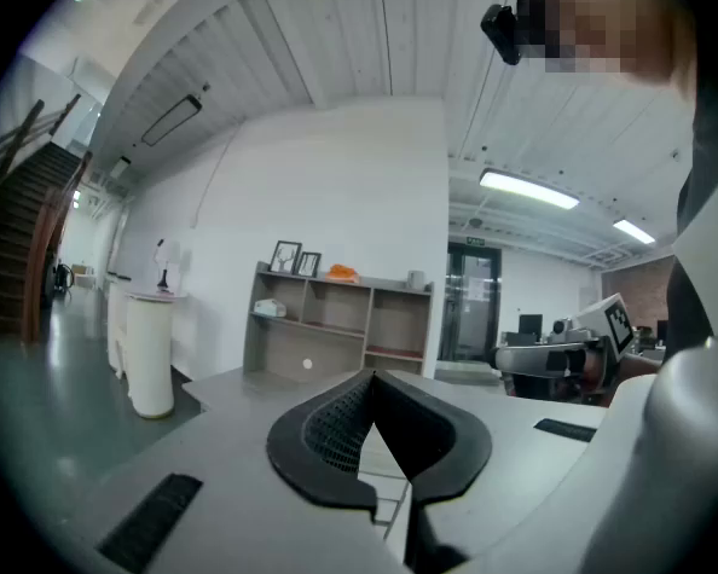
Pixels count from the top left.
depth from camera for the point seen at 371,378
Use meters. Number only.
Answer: 0.10
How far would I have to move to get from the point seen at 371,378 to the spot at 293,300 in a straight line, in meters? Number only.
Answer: 0.95
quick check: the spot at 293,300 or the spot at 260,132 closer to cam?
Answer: spot at 293,300
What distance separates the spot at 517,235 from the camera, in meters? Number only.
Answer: 2.52
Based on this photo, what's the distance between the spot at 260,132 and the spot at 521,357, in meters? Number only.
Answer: 2.15
